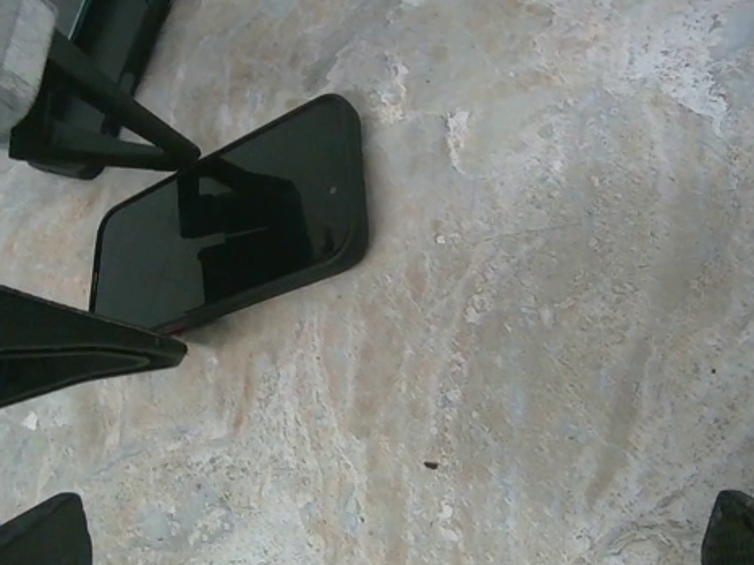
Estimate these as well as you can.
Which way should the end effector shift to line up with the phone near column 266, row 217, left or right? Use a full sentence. Relative to the gripper, the phone near column 266, row 217 is on the left.
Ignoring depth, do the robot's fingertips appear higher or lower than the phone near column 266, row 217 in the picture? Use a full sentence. The robot's fingertips are lower in the picture.
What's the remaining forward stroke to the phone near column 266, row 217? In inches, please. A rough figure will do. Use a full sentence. Projected onto the approach axis, the distance from the fingertips to the phone near column 266, row 217 comes to 6in.
